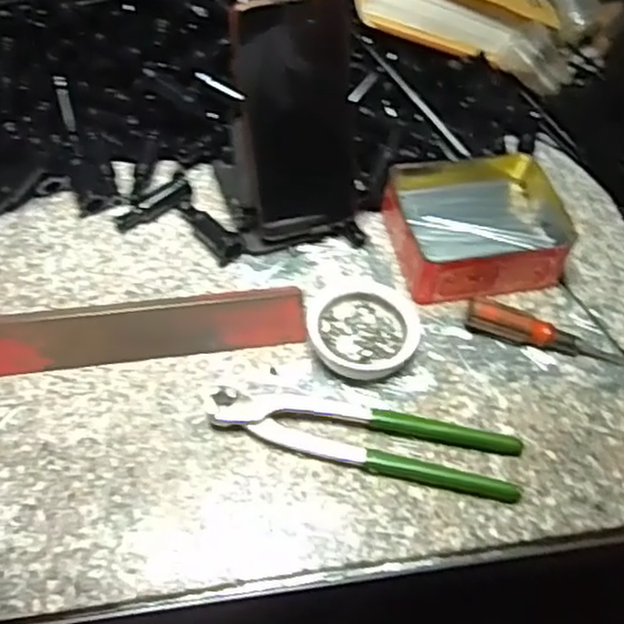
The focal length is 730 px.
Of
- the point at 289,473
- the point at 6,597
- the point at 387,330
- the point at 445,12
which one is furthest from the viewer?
the point at 445,12

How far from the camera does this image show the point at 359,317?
0.525 meters

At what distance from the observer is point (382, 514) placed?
45.0cm

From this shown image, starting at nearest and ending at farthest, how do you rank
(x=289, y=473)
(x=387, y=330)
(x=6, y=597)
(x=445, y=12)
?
(x=6, y=597)
(x=289, y=473)
(x=387, y=330)
(x=445, y=12)

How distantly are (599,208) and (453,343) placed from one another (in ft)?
0.662

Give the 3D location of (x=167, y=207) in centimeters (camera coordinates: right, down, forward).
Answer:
(-11.6, -8.4, 58.0)

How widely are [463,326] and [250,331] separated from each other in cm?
15.6

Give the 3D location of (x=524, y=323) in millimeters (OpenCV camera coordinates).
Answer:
(149, 8, 516)

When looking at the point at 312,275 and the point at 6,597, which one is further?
the point at 312,275

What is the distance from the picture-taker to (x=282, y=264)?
1.842 ft

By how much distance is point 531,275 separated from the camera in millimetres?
548

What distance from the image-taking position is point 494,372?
0.516 m

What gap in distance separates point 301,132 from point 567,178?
437 millimetres

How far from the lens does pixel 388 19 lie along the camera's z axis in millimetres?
619

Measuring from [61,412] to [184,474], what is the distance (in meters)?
0.094

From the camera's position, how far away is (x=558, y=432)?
491 millimetres

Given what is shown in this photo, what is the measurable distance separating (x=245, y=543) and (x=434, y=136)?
0.355 m

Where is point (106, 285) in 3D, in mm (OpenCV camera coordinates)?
(-154, -20, 539)

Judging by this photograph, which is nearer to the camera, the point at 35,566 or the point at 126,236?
the point at 35,566

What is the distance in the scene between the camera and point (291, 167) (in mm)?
997

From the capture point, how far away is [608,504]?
46.6cm

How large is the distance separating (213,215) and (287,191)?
43.6 centimetres

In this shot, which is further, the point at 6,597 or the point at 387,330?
the point at 387,330
